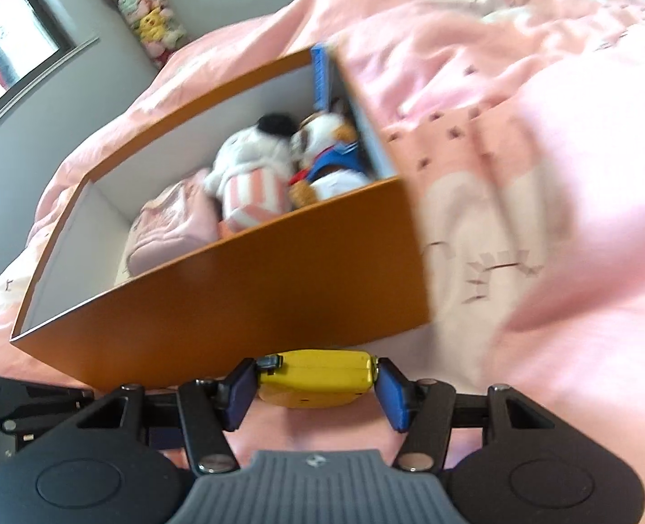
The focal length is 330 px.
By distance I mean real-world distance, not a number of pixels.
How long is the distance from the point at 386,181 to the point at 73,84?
188.6 cm

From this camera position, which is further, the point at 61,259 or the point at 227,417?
the point at 61,259

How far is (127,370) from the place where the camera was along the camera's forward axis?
0.19 metres

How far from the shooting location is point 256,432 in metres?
0.16

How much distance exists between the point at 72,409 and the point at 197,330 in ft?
0.29

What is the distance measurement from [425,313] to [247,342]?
99 mm

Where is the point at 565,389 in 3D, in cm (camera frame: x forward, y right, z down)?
(11.0, 10.4, 5.1)

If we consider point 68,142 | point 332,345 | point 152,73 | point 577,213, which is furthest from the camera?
point 152,73

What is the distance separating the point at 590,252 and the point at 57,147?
5.698 feet

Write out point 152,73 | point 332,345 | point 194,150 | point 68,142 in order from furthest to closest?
point 152,73 > point 68,142 > point 194,150 > point 332,345

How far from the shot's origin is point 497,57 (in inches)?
11.74

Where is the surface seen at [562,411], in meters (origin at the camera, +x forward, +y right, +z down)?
(0.103, 0.099, 0.057)

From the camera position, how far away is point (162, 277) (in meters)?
0.13

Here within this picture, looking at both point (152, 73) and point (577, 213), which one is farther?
point (152, 73)

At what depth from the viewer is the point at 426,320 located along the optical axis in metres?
0.19

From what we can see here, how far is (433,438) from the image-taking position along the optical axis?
65 millimetres

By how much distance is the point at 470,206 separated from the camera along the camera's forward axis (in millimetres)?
222

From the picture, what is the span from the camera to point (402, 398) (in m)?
0.09

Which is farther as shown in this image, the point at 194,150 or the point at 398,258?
the point at 194,150

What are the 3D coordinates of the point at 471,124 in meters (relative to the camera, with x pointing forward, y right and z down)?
(0.244, 0.121, -0.115)

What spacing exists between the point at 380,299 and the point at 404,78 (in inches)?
10.43

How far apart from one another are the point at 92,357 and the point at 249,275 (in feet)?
0.43

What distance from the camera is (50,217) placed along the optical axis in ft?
1.34
